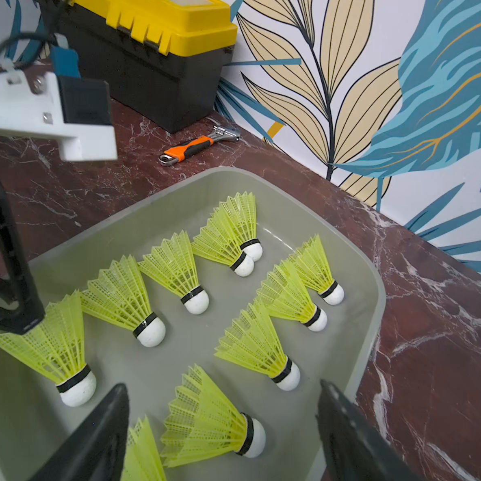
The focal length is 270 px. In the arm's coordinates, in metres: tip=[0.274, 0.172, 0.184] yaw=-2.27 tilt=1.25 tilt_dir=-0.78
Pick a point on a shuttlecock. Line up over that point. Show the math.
Shuttlecock: at (209, 430)
Where the gripper would land: (176, 461)
Gap right in the image ≈ 0.020 m
Gap up in the image ≈ 0.017 m
Image right, in the arm's axes = (cos(yaw), sin(yaw)) = (cos(-2.27), sin(-2.27)) = (-0.644, -0.765)
Image up, in the arm's axes = (-sin(yaw), cos(yaw)) = (0.765, -0.644)
Move = gap right · image right + gap up · image up = 0.020 · (-0.644, -0.765) + 0.017 · (0.765, -0.644) = (0.000, -0.026) m
Target = tip + move = (0.274, 0.172) + (0.000, -0.026) = (0.274, 0.146) m
Length of the move = √(0.000² + (-0.026)²) = 0.026 m
Lined up to begin with (within 0.02 m)? 0.026 ≥ 0.02, so no
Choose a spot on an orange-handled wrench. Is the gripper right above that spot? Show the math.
Orange-handled wrench: at (176, 153)
Where the gripper would land: (176, 461)
Gap right in the image ≈ -0.049 m
Gap up in the image ≈ 0.387 m
Image right, in the arm's axes = (cos(yaw), sin(yaw)) = (cos(-2.27), sin(-2.27)) = (-0.644, -0.765)
Image up, in the arm's axes = (-sin(yaw), cos(yaw)) = (0.765, -0.644)
Move = gap right · image right + gap up · image up = -0.049 · (-0.644, -0.765) + 0.387 · (0.765, -0.644) = (0.328, -0.212) m
Target = tip + move = (0.274, 0.172) + (0.328, -0.212) = (0.602, -0.040) m
Length of the move = √(0.328² + (-0.212)²) = 0.391 m
Lined up (within 0.02 m)? 0.391 ≥ 0.02, so no
